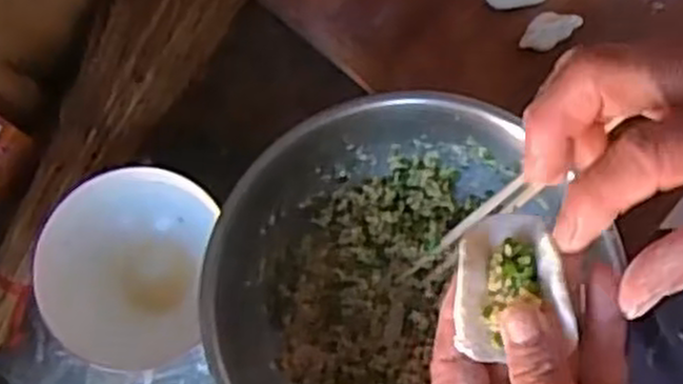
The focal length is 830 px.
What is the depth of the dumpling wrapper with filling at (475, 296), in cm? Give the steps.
Endpoints: (504, 214), (504, 363)
True size ≈ 5.9 cm
Size in pixels = 363 - 214 = 149 px
Depth = focal length * true size / size in pixels = 830 * 5.9 / 149 = 32.9 cm
